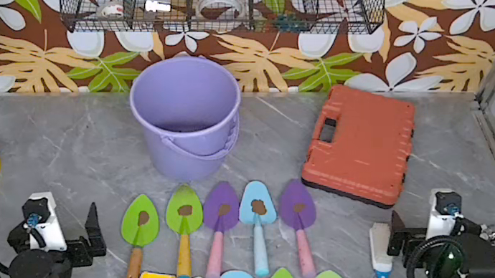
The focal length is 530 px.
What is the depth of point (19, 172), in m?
1.098
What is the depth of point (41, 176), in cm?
109.0
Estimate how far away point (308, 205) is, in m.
1.039
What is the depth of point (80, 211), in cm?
104.0
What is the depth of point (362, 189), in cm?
100.2
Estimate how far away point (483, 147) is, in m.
1.163
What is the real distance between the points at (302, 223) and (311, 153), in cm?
14.4
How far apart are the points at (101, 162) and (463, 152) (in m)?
0.778
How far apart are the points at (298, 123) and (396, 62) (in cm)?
26.5
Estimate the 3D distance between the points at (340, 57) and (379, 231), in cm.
41.5
